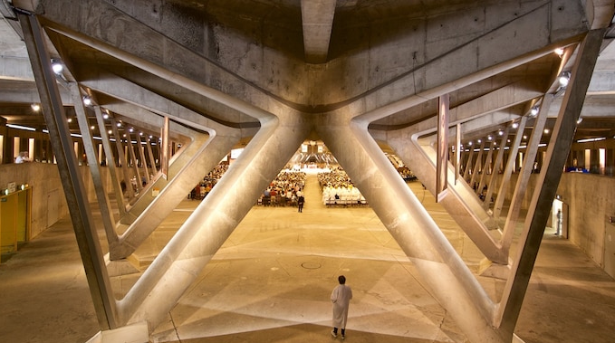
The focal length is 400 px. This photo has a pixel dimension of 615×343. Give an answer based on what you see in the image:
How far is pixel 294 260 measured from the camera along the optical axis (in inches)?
537

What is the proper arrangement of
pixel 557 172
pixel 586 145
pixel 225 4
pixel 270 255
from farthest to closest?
pixel 586 145, pixel 270 255, pixel 225 4, pixel 557 172

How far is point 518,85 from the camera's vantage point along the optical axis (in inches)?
421

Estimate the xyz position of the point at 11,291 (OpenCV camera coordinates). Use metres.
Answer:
(-7.87, 3.20, 10.91)

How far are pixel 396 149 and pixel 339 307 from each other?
7864mm

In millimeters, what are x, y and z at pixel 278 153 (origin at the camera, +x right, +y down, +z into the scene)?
(-552, -359, 7734)

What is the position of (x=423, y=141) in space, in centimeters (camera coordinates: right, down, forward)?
(542, -141, 1836)

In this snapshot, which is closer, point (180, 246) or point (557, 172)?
point (557, 172)

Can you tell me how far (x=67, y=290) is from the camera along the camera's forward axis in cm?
1102

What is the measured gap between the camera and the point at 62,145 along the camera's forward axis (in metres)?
5.29

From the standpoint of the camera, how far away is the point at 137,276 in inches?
497

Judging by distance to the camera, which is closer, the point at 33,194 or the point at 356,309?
the point at 356,309

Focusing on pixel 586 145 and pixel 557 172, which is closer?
pixel 557 172

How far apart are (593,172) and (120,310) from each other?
3437 cm

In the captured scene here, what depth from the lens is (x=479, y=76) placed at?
6.10 m

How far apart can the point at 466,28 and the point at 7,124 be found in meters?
28.5

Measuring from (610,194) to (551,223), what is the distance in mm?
8524

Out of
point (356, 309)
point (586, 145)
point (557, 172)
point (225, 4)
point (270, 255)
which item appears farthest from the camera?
point (586, 145)

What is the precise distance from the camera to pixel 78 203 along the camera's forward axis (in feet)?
17.8

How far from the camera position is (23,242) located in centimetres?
1685

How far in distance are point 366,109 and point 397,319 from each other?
4.79m

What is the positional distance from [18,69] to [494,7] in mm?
11561

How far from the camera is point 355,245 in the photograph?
15.9 meters
